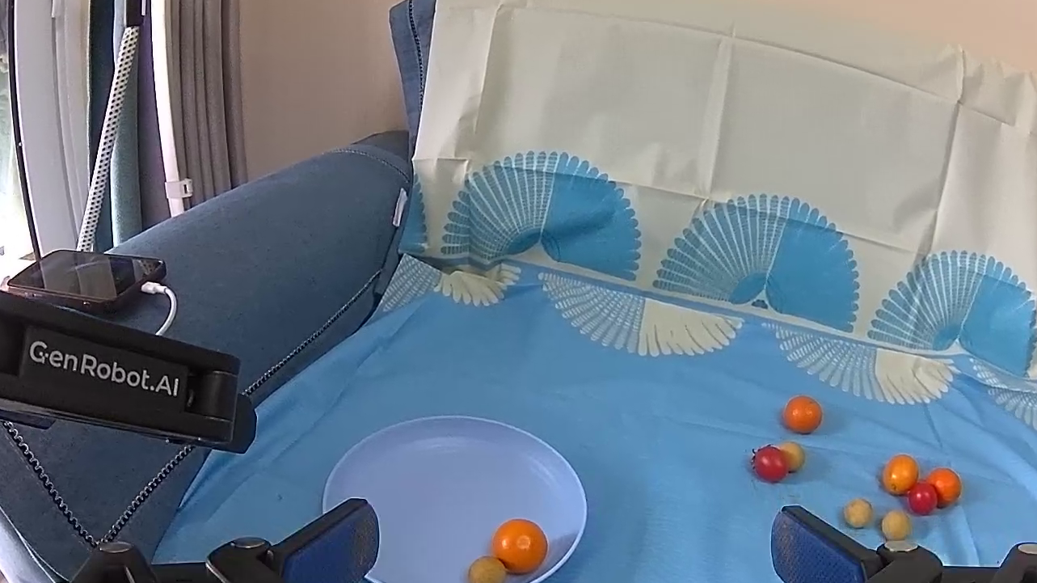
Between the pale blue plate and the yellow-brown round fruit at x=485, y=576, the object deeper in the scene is the pale blue plate.
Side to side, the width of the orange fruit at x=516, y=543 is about 3.7 cm.
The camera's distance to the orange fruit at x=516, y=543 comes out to 38.9 cm.
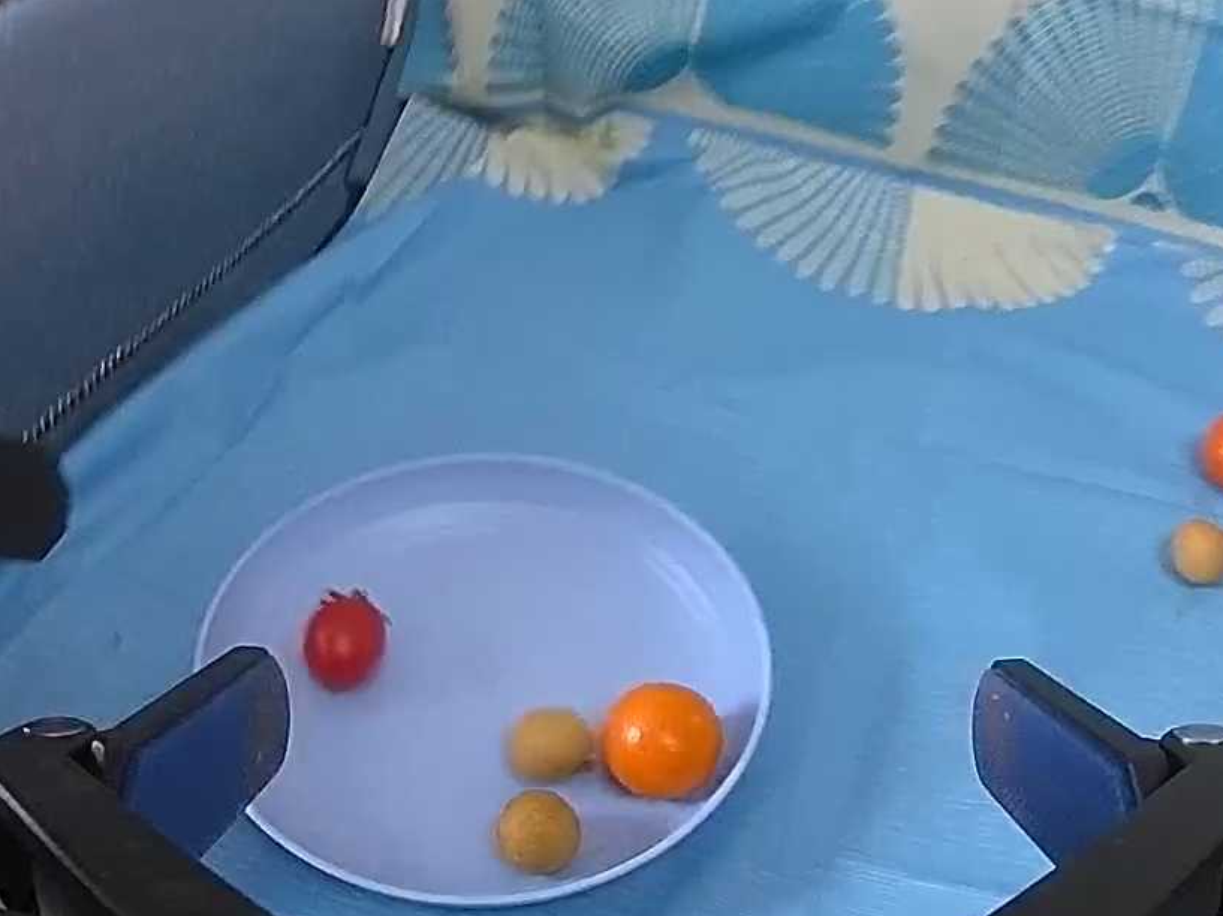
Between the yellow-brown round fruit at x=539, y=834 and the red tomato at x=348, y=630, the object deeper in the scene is the red tomato.
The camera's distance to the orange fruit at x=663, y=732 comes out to 33.1 cm.
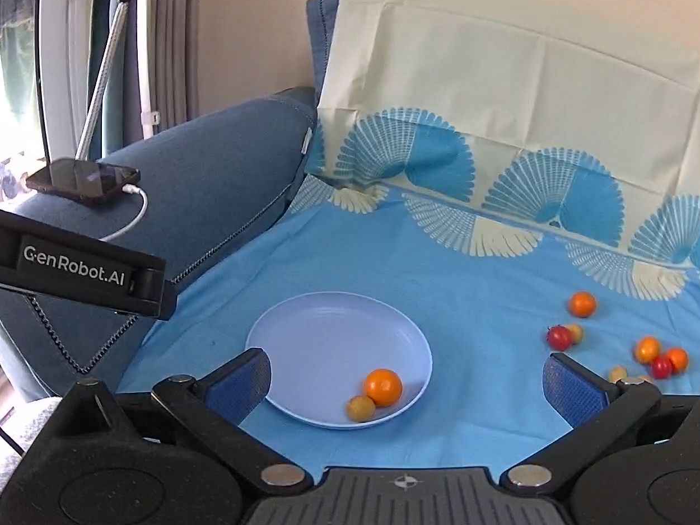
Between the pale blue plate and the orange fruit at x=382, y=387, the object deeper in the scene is the pale blue plate.
